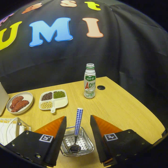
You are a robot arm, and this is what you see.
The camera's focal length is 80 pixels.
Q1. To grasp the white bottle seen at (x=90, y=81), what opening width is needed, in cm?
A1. ~5 cm.

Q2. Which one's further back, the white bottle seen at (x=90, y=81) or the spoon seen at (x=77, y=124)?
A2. The white bottle.

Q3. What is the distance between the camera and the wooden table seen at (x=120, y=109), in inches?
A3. ~11 in.

